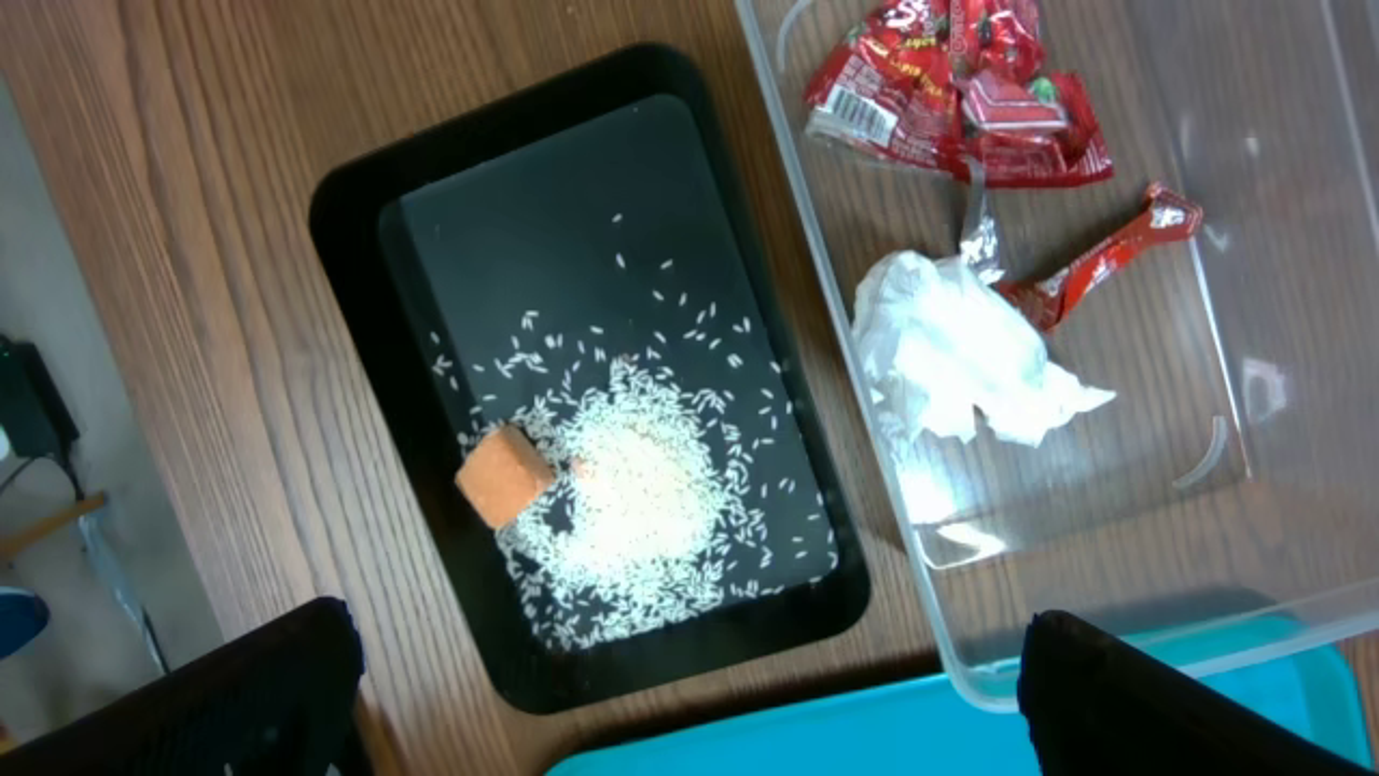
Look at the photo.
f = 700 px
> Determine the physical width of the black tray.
189 millimeters
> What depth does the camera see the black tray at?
340 millimeters
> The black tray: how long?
276 millimeters
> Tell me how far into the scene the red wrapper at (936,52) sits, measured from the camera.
294 millimeters
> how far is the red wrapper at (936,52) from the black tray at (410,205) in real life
250 millimeters
